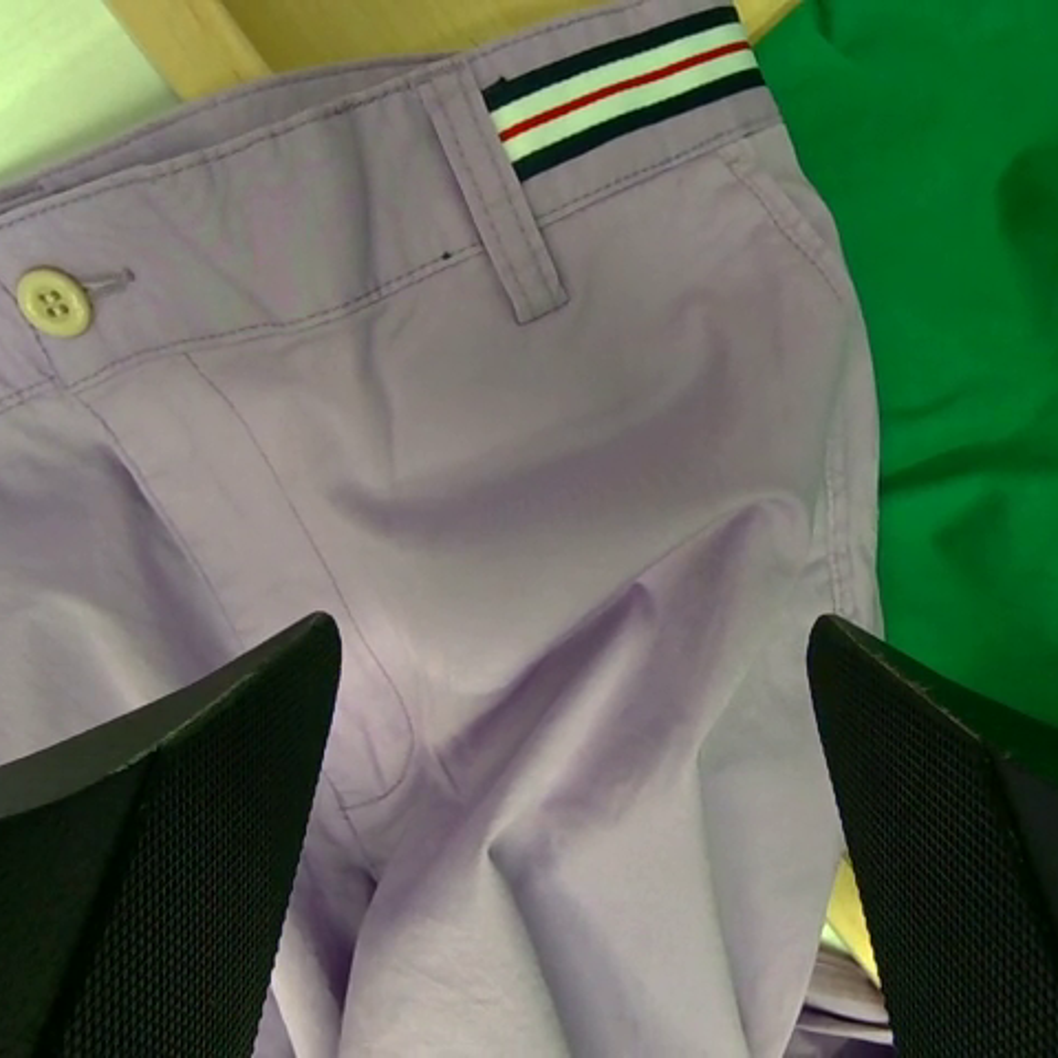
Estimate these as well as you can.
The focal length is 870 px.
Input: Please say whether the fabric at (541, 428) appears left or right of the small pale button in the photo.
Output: right
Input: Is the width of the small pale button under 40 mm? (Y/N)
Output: Y
